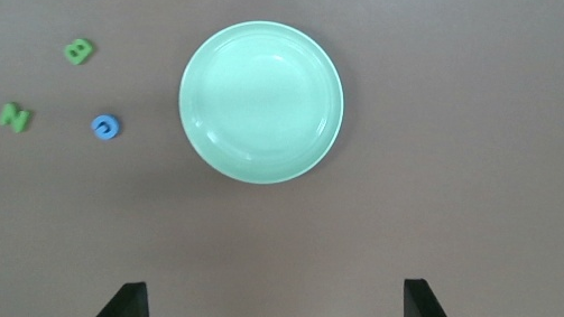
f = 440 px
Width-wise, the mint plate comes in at 199 millimeters.
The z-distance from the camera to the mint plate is 546 millimeters.
